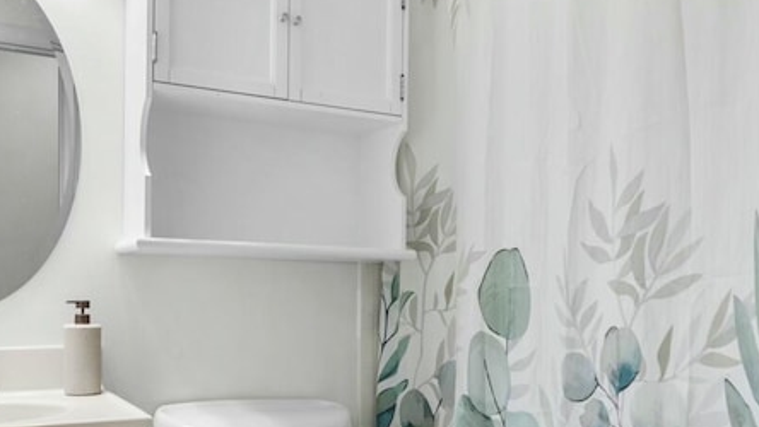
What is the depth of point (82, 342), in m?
1.772
